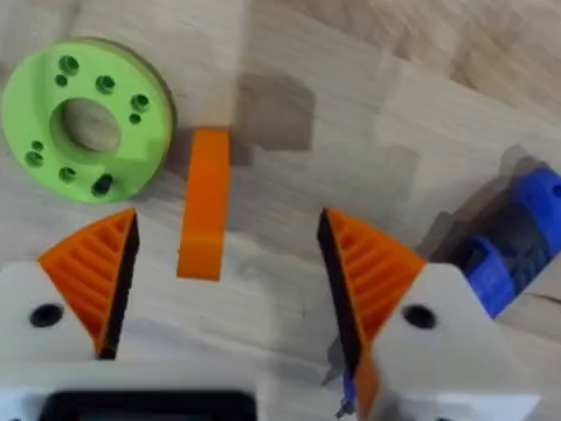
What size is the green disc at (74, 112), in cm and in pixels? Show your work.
Real size: about 8.4 cm
Opposite edges: (10, 80), (162, 157)
Size in pixels = sqrt((162 - 10)^2 + (157 - 80)^2) = 170 px
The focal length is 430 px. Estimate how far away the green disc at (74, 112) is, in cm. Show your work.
Distance from the camera = focal length * real size / size in pixels = 430 * 8.4 / 170 = 21.2 cm
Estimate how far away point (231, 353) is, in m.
0.333
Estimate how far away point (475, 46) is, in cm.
22.3
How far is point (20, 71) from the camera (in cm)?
21.1
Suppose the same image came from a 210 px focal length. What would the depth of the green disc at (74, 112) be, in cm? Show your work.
Distance from the camera = focal length * real size / size in pixels = 210 * 8.4 / 170 = 10.4 cm
